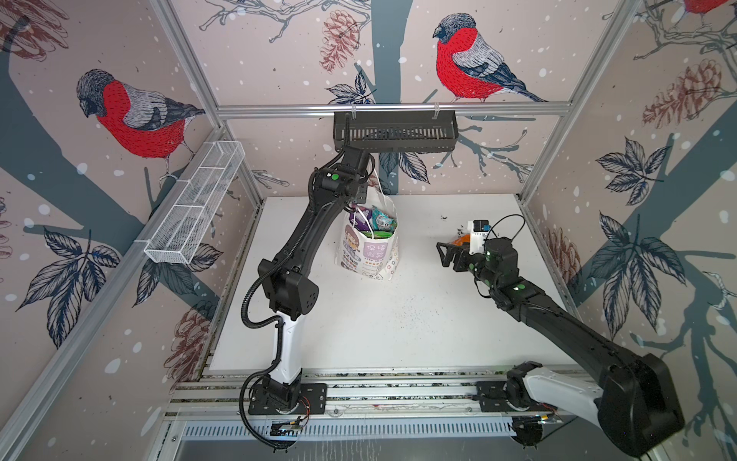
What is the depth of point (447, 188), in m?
1.24
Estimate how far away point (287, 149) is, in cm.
108.2
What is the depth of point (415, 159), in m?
1.14
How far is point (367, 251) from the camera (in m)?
0.82
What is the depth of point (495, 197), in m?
1.22
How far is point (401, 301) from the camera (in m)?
0.93
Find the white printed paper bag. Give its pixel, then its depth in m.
(375, 259), 0.845 m
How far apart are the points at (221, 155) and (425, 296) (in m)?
0.83
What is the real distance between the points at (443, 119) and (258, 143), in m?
0.69
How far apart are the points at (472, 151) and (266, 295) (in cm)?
91.3
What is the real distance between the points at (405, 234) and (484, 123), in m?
0.50
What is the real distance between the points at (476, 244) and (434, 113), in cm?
46.9
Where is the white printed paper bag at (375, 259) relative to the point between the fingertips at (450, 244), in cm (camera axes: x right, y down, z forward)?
-22.1, 4.6, 1.4
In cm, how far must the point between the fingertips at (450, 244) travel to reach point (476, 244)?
11.1
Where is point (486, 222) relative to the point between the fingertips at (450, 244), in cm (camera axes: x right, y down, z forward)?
6.7, -6.4, -10.9
